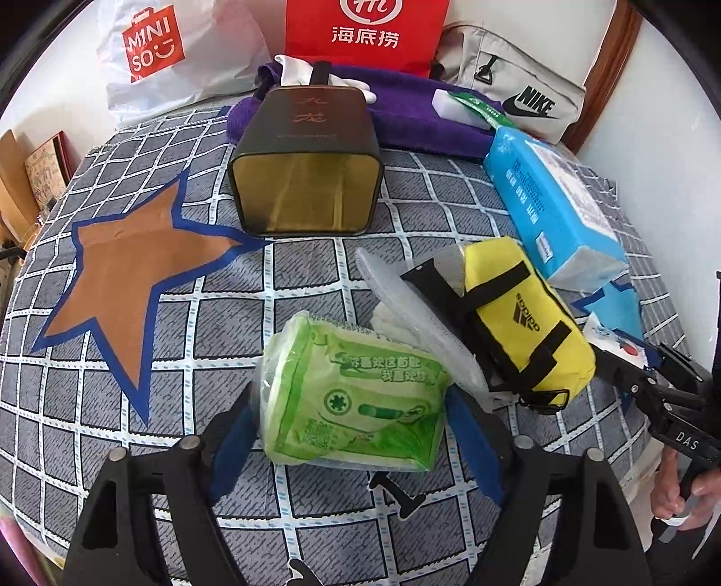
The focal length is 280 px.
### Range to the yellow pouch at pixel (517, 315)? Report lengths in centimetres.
14 centimetres.

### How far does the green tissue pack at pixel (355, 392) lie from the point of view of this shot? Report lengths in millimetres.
97 millimetres.

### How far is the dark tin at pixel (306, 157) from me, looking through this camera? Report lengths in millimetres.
117 millimetres.

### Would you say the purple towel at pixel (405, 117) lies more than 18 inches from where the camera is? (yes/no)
No.

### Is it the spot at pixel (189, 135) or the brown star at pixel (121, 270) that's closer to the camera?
The brown star at pixel (121, 270).

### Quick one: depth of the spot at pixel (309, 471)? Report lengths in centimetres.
11 centimetres.

